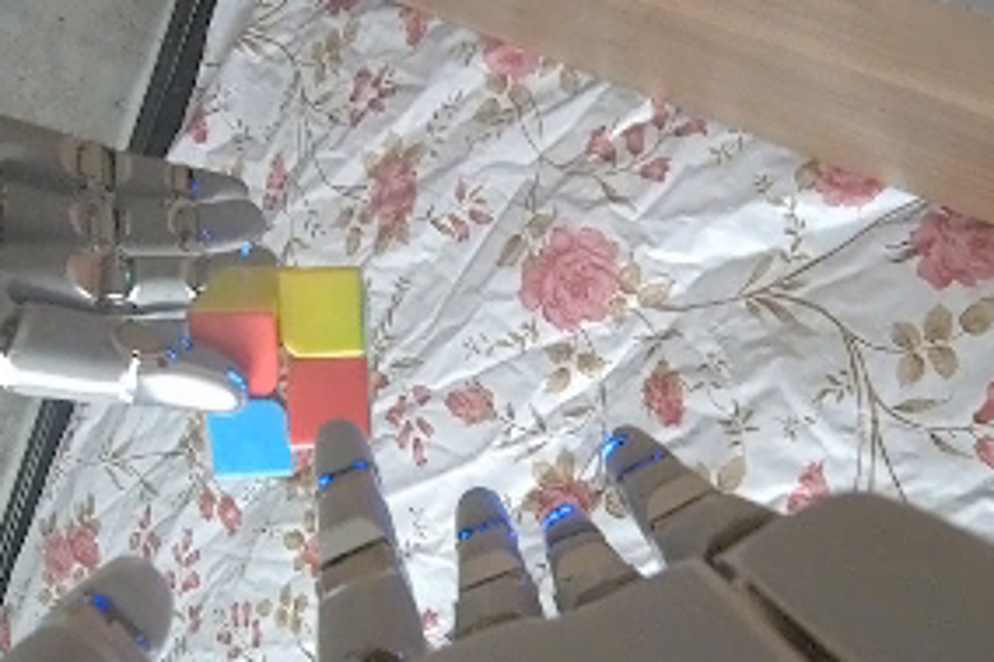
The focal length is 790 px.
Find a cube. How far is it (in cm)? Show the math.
Location: (320, 292)
Edge pixels: (318, 271), (323, 355)
Size in the image = √((323 − 318)² + (355 − 271)²) = 84 px
True size ≈ 2.4 cm
Distance from the camera = focal length × true size / size in the image = 790 × 2.4 / 84 = 22.6 cm
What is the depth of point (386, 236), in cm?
72.4
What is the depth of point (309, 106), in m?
0.771
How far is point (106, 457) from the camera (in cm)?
92.9
